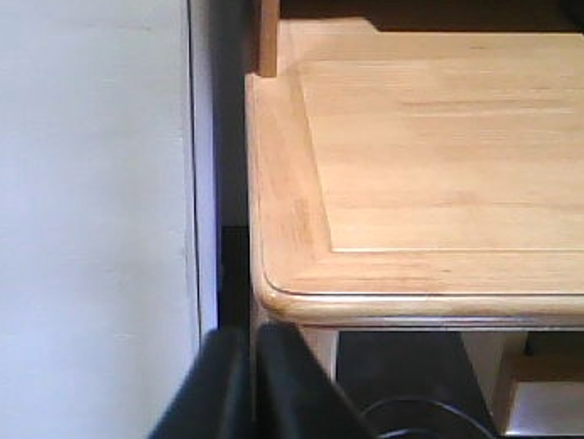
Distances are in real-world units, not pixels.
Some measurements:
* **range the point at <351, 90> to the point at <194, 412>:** 61.5 cm
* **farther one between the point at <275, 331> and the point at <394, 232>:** the point at <394, 232>
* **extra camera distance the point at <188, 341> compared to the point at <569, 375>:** 34.0 cm
